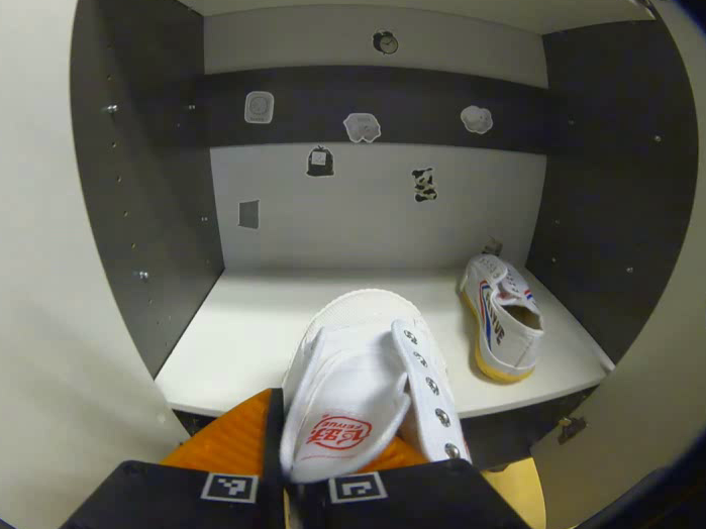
Q: how far away is the surface at x=335, y=341 from the camera in this shot
(in centimetres) Roughly is fine. Just the number.
A: 16
Q: Depth of the white shoe @ x=354, y=382 from the viewer in centimetres? Roughly is fine. Just the number.
A: 13
Q: Tell me how far into the scene the surface at x=519, y=194 sits, measured from the camera. (in centimetres) Roughly is fine. Just the number.
A: 44
Q: Compared with the surface at x=362, y=95, is the surface at x=334, y=390 closer to the camera? Reply YES or NO.
A: YES
Q: Of the surface at x=396, y=395 and the surface at x=238, y=358, is the latter farther from the camera? Reply YES or NO.
A: YES
Q: How far does the camera sit from the surface at x=468, y=92 in centimetres? Roughly is fine. Just the number.
A: 36
Q: Estimate the distance that separates the white shoe @ x=354, y=382 and the surface at x=362, y=95. (in centimetres) Roughly is fine. Just the number.
A: 37
